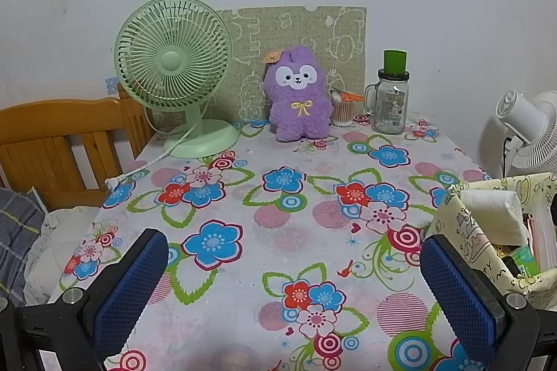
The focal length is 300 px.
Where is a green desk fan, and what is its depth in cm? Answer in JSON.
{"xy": [172, 55], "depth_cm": 47.3}
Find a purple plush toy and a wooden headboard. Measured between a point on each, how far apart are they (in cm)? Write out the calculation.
Purple plush toy: at (301, 113), depth: about 64.8 cm
Wooden headboard: at (35, 146), depth: about 69.8 cm
Difference in the image plane: about 82.5 cm
Depth difference = 69.8 - 64.8 = 5.0 cm
Distance = sqrt(difference in the image plane^2 + depth difference^2) = sqrt(82.5^2 + 5.0^2) = 82.7 cm
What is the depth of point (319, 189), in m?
0.497
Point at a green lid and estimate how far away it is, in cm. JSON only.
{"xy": [394, 63], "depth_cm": 62.4}
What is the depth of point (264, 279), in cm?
33.4
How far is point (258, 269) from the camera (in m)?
0.349
